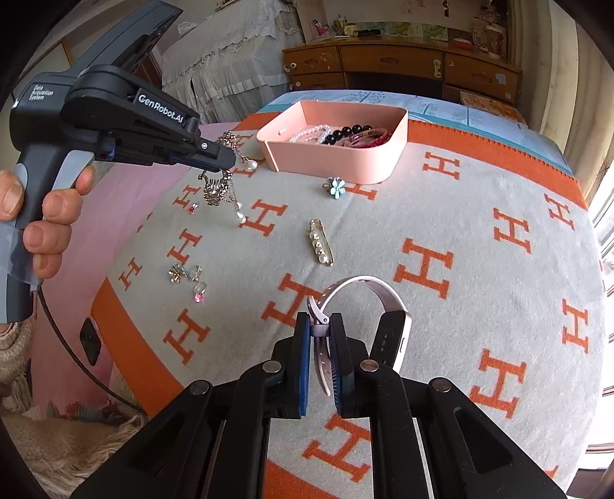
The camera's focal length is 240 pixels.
Depth of point (225, 311) from the viewer? Approximately 7.9 in.
What depth would a depth sensor at the camera report for point (474, 188)? Roughly 8.4 in.
Based on this photo, what's the distance between point (273, 102) and point (378, 237)? About 19.4 in apart.
i need the depth for point (372, 125) Maybe 11.6 in.
Straight-line distance, point (328, 362) to point (474, 188)? I get 9.4 in.
Is point (328, 362) out past 7 in from the camera? Return a boolean. False
Give me the range from the camera to point (378, 237). Somewhere near 8.1 in.
Does point (426, 172) sit beyond the 5.4 in mark from the camera? Return a boolean. True
